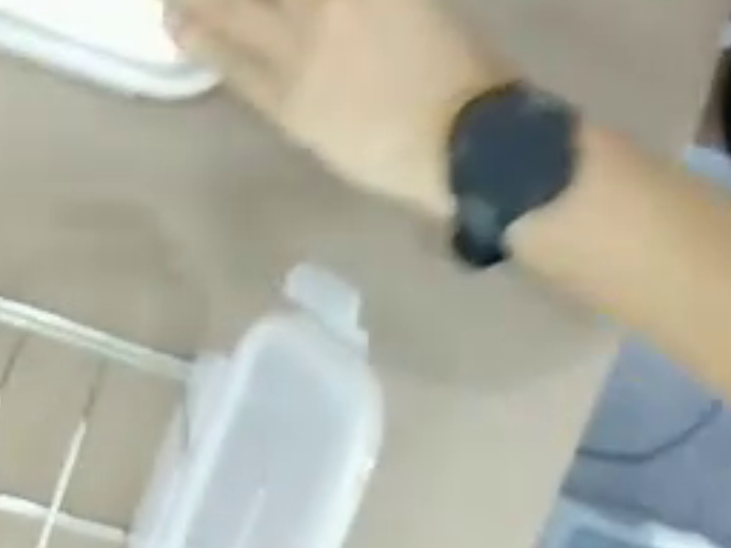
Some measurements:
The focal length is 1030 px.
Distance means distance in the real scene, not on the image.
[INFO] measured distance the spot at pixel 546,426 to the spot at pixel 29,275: 10.2 inches
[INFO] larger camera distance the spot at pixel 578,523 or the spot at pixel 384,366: The spot at pixel 578,523
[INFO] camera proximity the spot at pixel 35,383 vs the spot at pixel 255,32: The spot at pixel 255,32
